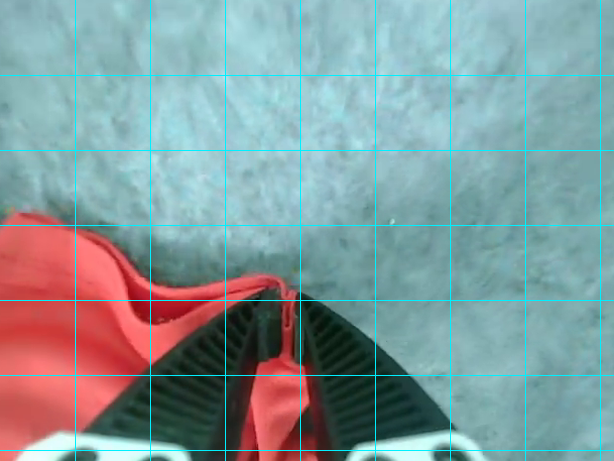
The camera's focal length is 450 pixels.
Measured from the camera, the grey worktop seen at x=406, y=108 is 11.0cm away.
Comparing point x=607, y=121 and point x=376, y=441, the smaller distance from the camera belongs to point x=376, y=441.
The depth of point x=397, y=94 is 10.9cm.
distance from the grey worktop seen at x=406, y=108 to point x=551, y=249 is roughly 5.9cm
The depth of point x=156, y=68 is 10.7cm.
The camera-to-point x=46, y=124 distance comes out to 11.3cm.
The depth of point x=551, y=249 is 12.6cm.
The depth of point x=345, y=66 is 10.6cm.
